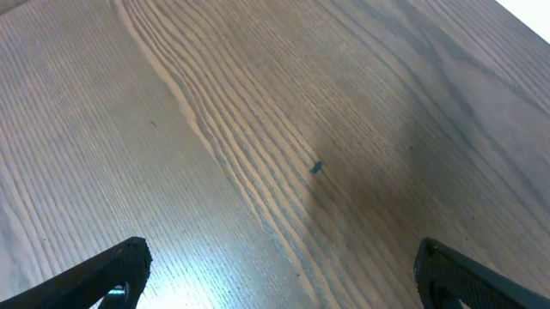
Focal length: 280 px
depth from camera for point x=456, y=205
Round it. About 26 cm
If I drew a straight line from point x=50, y=197 to point x=406, y=136, how long would it be? Round it. About 35 cm
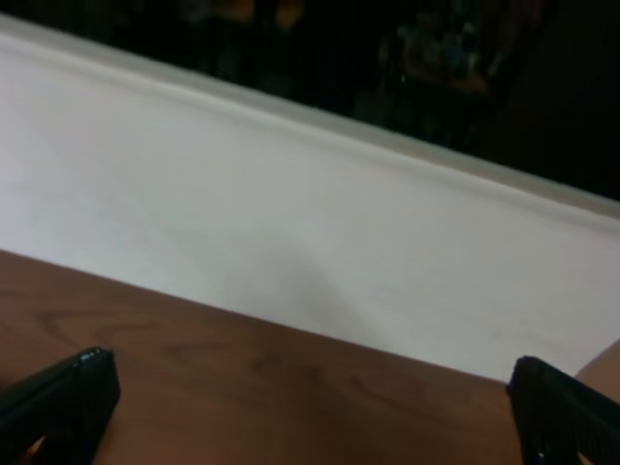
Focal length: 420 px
depth from camera for point x=5, y=287
Round it. About 65 cm
If I drew a straight line from point x=5, y=287 to point x=239, y=137, how long would it be? Round it. About 45 cm
